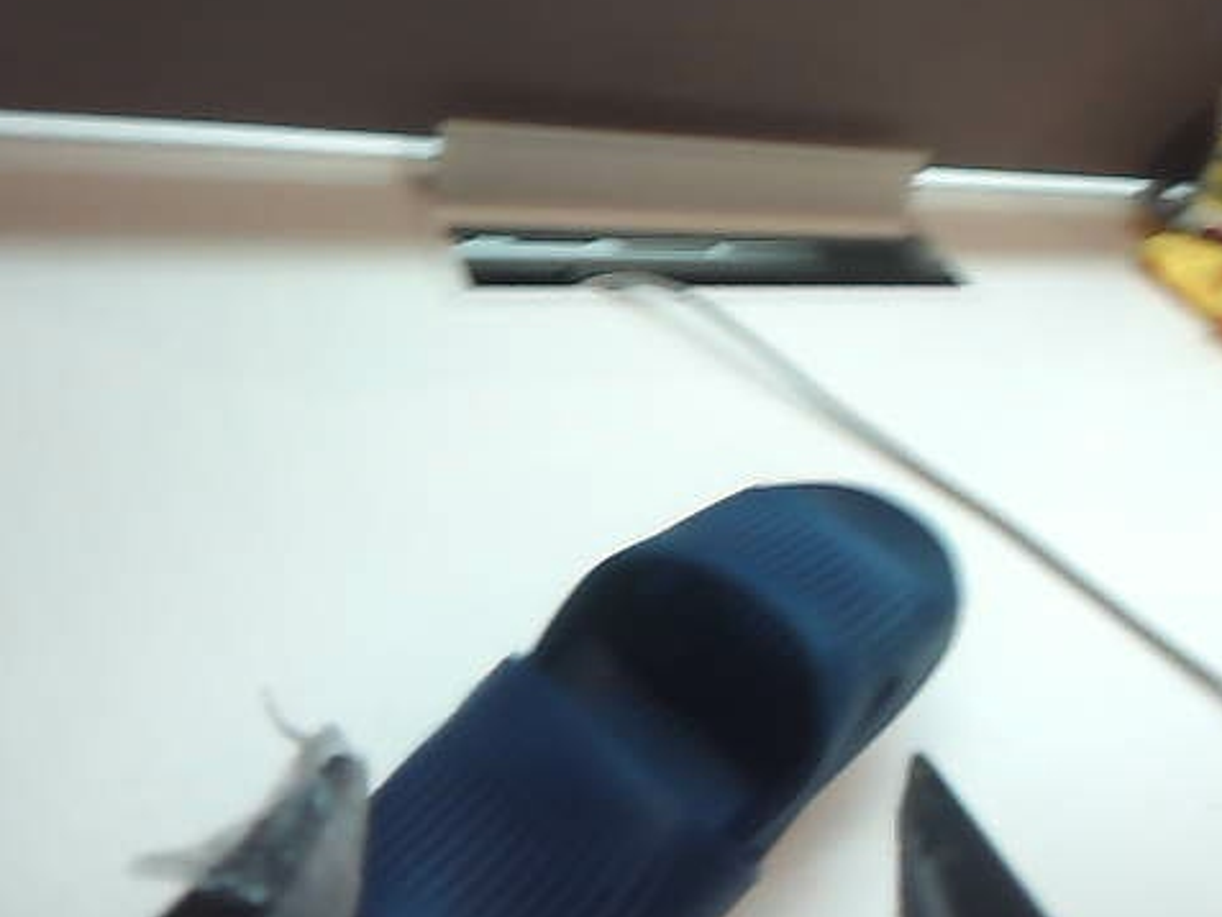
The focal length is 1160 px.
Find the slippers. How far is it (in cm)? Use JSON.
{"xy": [692, 715], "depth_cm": 38.7}
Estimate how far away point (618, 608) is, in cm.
40.1
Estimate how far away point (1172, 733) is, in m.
0.552
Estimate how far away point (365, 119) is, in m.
0.715
